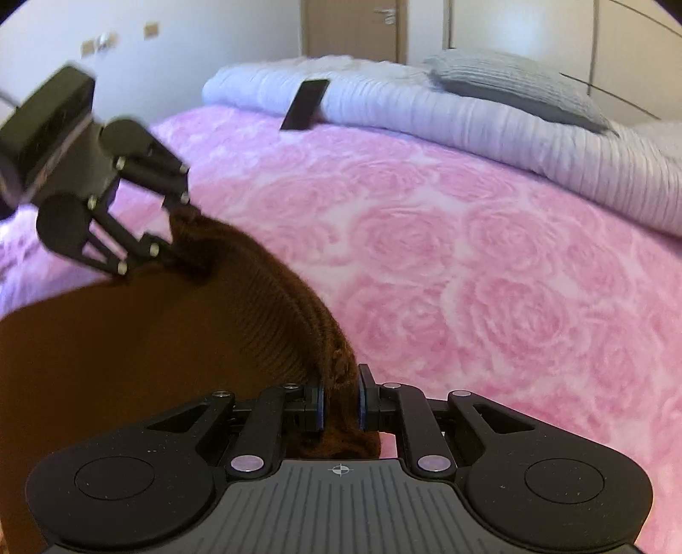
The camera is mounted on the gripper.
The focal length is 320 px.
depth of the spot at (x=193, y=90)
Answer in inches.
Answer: It's 54.9 inches away.
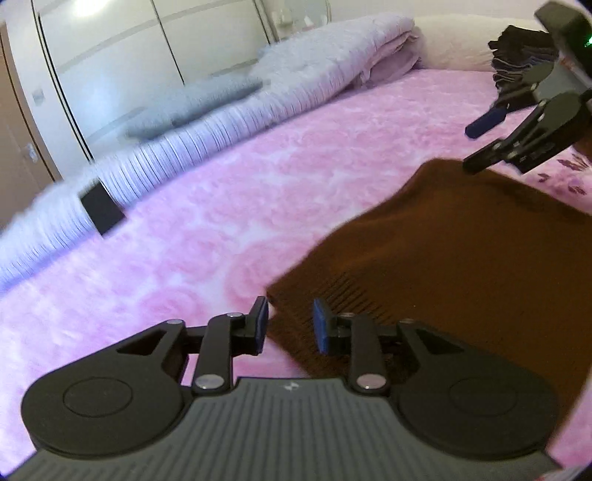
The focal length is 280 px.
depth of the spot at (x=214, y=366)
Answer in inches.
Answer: It's 2.7 inches away.
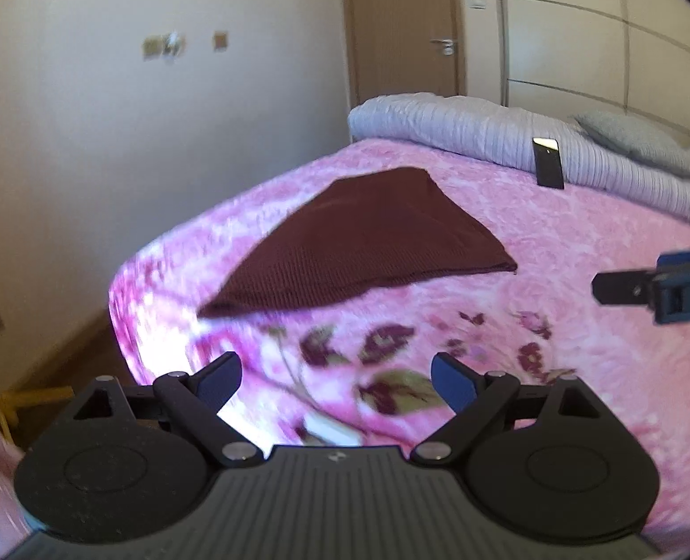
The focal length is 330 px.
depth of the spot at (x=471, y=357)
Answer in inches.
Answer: It's 11.5 inches away.
